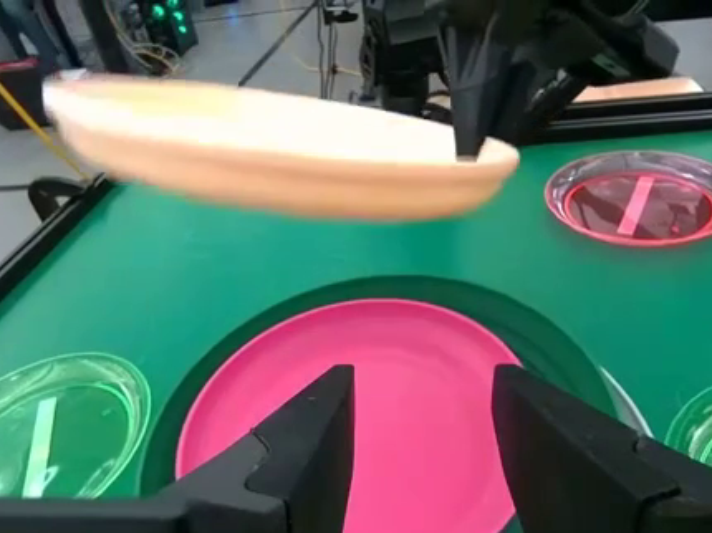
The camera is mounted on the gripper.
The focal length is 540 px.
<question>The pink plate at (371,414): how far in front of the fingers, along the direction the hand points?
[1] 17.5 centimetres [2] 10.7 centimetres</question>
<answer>1</answer>
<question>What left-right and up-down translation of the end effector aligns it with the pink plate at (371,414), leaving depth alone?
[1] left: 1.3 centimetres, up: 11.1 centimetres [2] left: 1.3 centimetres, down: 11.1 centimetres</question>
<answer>2</answer>
